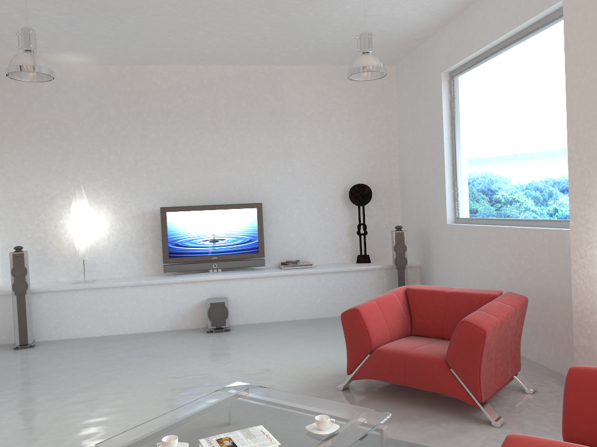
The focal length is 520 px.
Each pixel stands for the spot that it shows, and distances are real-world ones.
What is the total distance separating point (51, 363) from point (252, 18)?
13.6ft

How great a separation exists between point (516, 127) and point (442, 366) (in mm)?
2602

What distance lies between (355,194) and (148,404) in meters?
4.27

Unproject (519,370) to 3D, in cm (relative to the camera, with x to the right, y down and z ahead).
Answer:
(168, 112, 394)

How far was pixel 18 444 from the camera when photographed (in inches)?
133

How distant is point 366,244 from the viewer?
7584mm

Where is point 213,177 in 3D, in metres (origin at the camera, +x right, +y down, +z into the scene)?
(-1.18, -0.64, 7.19)

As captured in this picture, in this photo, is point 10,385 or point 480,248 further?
point 480,248

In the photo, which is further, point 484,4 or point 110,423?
point 484,4

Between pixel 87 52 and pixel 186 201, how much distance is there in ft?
7.30

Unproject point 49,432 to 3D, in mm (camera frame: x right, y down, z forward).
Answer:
(-1723, 1445, 3574)

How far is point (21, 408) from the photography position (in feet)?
13.3

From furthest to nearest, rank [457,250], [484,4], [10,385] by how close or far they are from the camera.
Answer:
1. [457,250]
2. [484,4]
3. [10,385]

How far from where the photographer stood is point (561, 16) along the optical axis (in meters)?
4.22

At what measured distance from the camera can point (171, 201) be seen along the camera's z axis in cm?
710

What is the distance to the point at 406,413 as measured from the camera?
11.8ft

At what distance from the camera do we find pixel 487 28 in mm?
5104

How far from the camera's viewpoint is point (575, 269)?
12.3 feet

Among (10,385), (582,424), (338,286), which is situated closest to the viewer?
(582,424)

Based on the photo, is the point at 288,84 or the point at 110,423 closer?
the point at 110,423

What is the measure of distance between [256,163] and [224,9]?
8.09 feet

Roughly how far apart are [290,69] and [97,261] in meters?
3.76

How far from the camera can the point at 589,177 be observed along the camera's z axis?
357 cm
